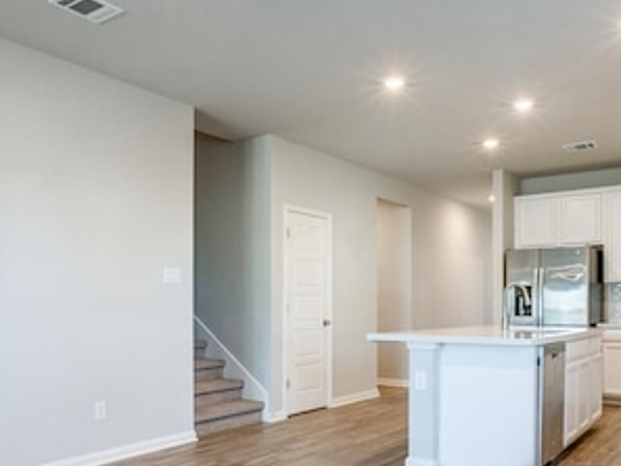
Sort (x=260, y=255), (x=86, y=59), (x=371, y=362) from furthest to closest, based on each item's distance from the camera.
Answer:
1. (x=371, y=362)
2. (x=260, y=255)
3. (x=86, y=59)

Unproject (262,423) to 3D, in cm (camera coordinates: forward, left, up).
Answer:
(557, 45, -178)

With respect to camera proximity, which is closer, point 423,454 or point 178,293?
point 423,454

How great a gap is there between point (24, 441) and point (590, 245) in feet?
19.7

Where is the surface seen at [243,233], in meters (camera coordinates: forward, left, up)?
(6.09, 0.66, -0.02)

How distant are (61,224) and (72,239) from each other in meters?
0.12

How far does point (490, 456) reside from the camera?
3736 mm

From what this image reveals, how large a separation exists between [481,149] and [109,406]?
4.41 metres

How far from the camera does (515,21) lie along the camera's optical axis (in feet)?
11.9

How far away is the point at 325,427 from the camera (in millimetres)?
5373

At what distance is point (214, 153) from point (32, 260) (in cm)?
285

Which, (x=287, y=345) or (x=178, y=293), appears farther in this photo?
(x=287, y=345)

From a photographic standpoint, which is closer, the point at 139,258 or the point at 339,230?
the point at 139,258

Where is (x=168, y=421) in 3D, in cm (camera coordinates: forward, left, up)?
(464, 110, -146)

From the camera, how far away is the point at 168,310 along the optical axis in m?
4.75

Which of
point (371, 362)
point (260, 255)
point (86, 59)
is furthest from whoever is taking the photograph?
point (371, 362)

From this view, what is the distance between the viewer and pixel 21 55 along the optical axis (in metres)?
3.98

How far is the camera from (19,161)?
12.8ft

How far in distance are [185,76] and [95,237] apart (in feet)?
4.23

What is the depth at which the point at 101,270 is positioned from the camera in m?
4.29

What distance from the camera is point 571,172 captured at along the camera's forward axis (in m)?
7.57

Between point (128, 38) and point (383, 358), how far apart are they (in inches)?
228

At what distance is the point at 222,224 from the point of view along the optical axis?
248 inches
